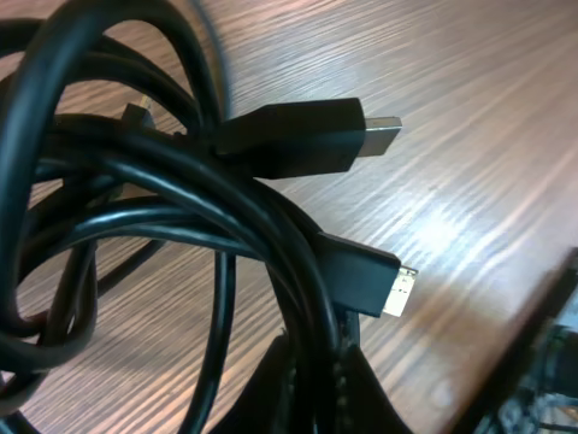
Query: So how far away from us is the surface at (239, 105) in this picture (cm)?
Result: 21.4 centimetres
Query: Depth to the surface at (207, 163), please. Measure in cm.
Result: 7.9 centimetres
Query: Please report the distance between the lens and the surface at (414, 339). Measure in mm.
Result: 300 millimetres
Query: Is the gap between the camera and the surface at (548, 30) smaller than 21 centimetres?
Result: no
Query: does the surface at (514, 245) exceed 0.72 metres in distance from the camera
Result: no
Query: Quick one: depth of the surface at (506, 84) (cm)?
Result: 34.2 centimetres
